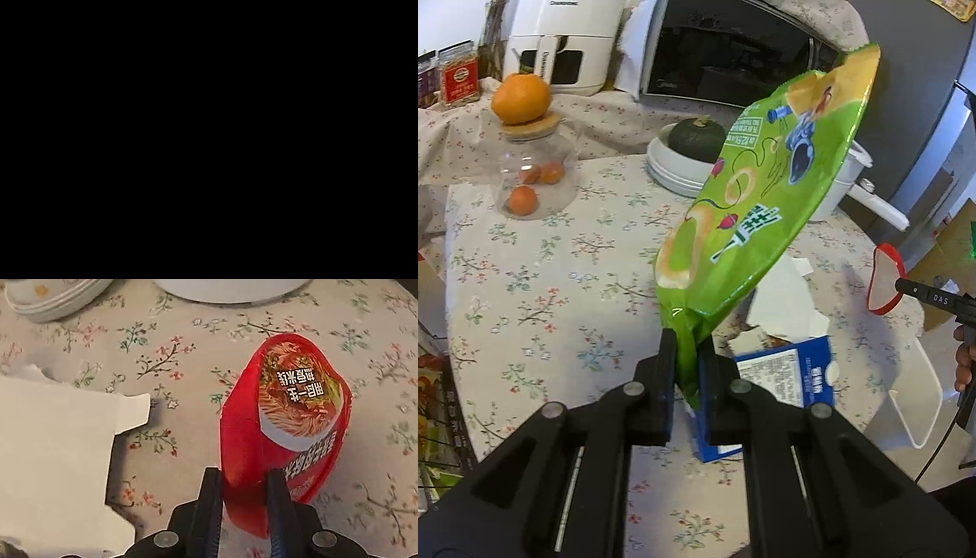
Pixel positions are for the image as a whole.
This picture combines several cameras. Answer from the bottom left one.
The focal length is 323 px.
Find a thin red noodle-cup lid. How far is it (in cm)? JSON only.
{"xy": [290, 415], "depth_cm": 12.5}
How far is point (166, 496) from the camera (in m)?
0.219
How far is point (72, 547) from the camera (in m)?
0.182
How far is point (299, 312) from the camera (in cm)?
32.3
